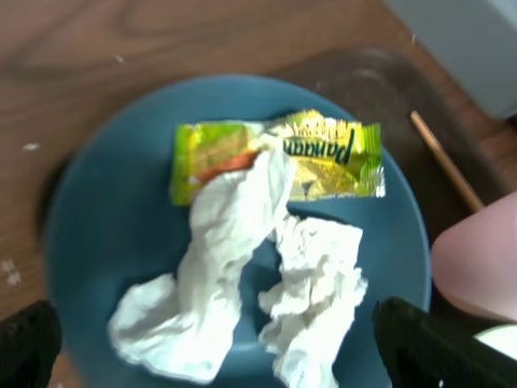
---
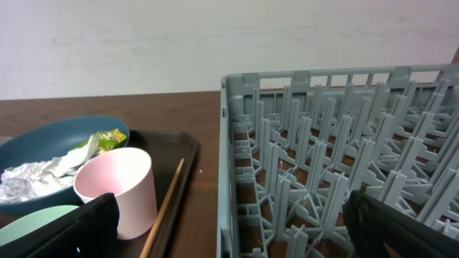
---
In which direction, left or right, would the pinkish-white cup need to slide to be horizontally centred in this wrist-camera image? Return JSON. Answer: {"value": "right"}
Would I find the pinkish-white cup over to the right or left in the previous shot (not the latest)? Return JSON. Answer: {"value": "right"}
